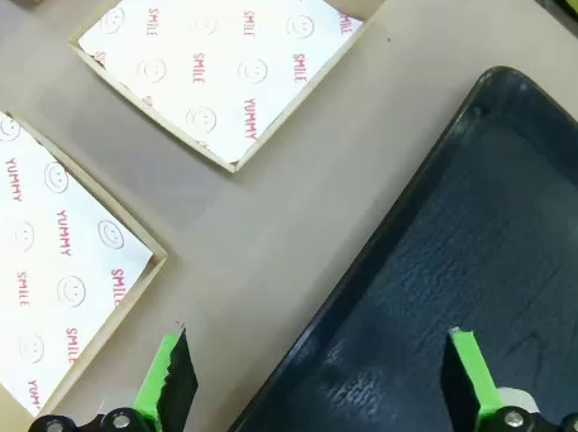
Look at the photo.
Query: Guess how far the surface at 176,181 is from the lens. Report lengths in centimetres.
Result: About 25.3 centimetres
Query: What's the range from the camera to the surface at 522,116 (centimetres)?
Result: About 27.1 centimetres
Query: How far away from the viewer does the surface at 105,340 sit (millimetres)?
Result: About 235 millimetres
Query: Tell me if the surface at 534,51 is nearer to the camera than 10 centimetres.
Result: No
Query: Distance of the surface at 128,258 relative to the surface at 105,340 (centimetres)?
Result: About 4.8 centimetres
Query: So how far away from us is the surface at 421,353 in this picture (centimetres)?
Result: About 24.4 centimetres
